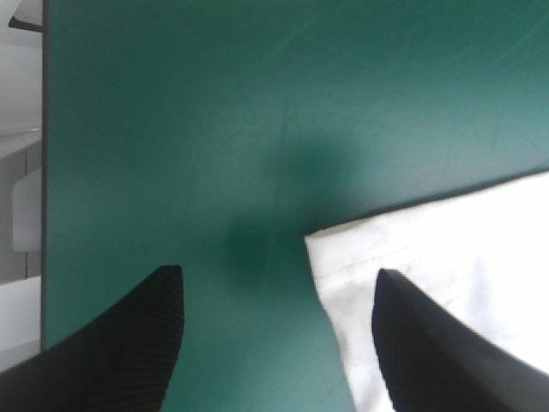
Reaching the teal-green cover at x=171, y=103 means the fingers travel 4.0 centimetres left, 4.6 centimetres up and 5.9 centimetres forward.
